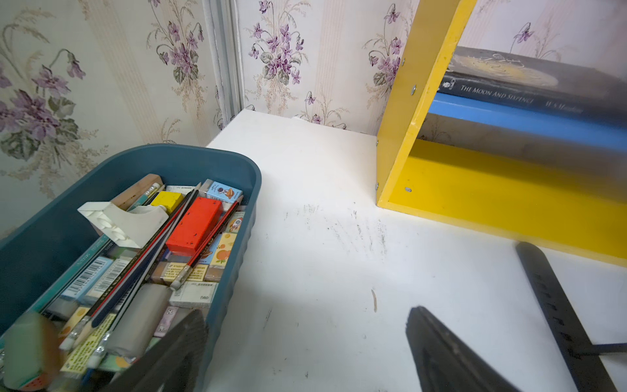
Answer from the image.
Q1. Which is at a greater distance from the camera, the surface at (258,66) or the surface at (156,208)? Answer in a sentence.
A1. Between the surface at (258,66) and the surface at (156,208), the more distant from the lens is the surface at (258,66).

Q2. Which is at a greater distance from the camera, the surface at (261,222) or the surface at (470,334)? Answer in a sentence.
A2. Between the surface at (261,222) and the surface at (470,334), the more distant from the lens is the surface at (261,222).

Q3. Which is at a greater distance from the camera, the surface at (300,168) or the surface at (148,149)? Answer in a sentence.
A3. Between the surface at (300,168) and the surface at (148,149), the more distant from the lens is the surface at (300,168).

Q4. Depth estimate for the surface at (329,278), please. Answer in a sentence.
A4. Relative to the camera, the surface at (329,278) sits at a depth of 234 mm.

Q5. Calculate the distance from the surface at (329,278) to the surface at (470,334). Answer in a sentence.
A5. The surface at (329,278) and the surface at (470,334) are 139 mm apart.

